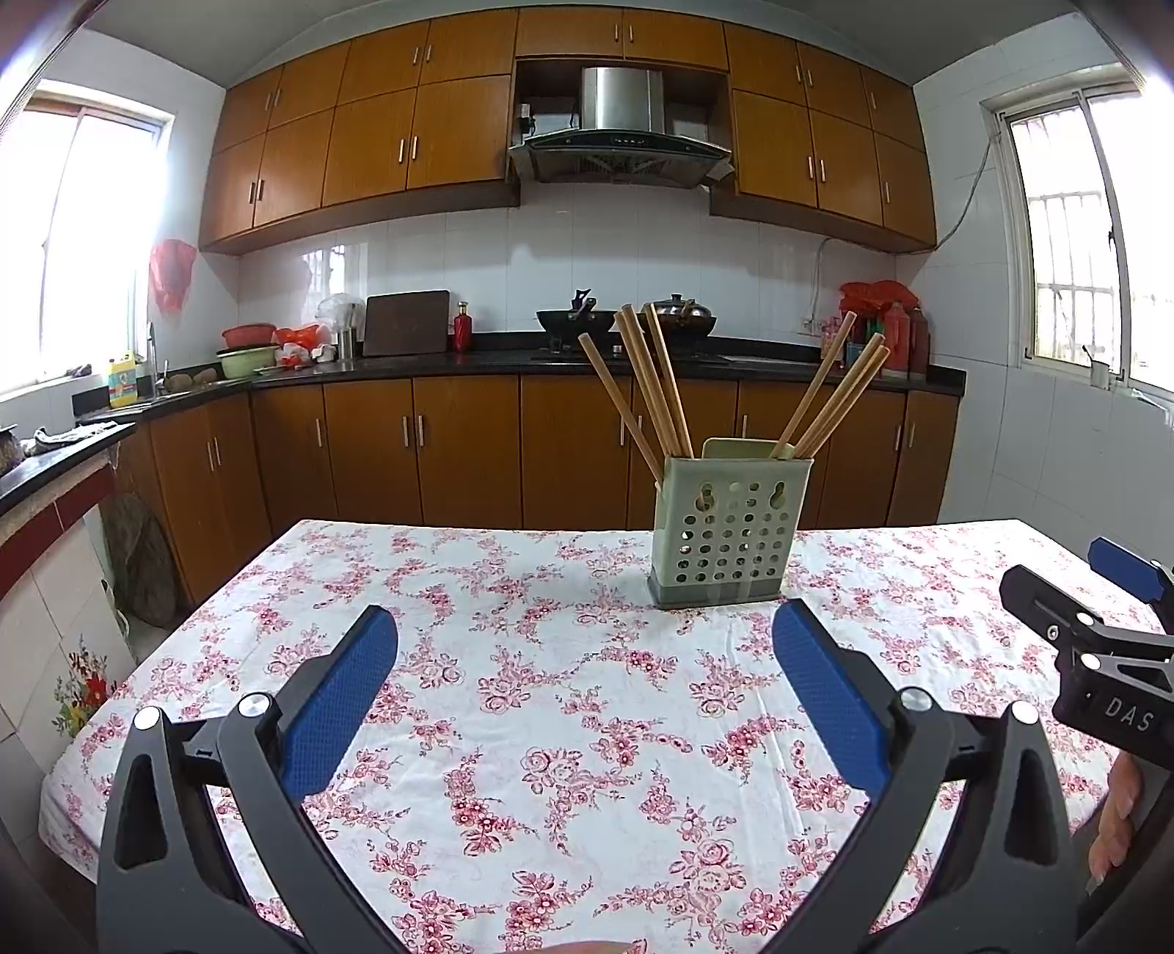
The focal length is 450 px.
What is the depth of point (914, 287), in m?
1.705
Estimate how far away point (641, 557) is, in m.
0.469
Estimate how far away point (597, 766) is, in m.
0.222
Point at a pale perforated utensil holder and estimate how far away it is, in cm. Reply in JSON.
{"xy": [727, 508], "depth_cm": 35.5}
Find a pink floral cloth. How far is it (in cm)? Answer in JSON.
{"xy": [569, 759], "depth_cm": 22.7}
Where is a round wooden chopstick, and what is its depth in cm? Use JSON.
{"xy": [866, 376], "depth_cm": 29.8}
